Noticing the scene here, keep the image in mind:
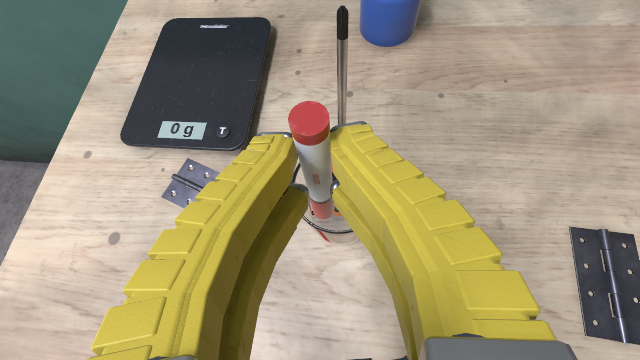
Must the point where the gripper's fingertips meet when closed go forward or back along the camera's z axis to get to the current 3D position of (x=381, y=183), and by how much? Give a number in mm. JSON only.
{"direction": "back", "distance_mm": 51}

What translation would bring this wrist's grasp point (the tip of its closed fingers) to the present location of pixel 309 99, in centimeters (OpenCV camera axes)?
(-1.2, -10.2, 23.6)

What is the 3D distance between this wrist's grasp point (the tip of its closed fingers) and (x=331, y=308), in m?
0.194

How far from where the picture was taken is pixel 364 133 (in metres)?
0.123

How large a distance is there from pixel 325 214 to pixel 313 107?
11.7 cm

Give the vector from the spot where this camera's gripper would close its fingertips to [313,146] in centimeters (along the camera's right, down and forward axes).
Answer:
(-0.1, -0.9, -2.3)

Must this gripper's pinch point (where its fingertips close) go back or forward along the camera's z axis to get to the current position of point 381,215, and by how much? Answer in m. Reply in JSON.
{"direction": "back", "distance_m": 0.061}

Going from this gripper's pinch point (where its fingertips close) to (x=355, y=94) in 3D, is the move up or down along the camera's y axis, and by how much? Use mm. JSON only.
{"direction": "up", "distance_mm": 107}

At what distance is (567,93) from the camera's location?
348mm

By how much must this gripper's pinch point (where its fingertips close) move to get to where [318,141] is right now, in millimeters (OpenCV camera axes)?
(1, -11, -26)

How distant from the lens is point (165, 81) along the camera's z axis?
395 mm

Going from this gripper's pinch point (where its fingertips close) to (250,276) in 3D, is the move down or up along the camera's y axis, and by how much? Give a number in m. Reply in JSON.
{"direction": "down", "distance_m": 0.042}

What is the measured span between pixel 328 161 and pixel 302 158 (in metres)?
0.015

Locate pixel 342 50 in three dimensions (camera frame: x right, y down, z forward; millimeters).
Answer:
(12, -72, 159)

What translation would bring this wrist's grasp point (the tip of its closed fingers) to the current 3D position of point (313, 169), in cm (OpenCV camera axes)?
(-0.1, 0.0, -0.1)

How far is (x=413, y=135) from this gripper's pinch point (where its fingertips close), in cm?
23.7

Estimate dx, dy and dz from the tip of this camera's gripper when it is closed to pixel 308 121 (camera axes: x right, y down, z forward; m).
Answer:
(-0.003, -0.019, -0.029)

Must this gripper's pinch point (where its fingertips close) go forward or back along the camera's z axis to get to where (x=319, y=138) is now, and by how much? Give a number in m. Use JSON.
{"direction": "back", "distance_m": 0.027}

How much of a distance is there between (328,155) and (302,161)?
13 millimetres

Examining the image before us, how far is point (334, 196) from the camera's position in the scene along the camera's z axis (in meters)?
0.148
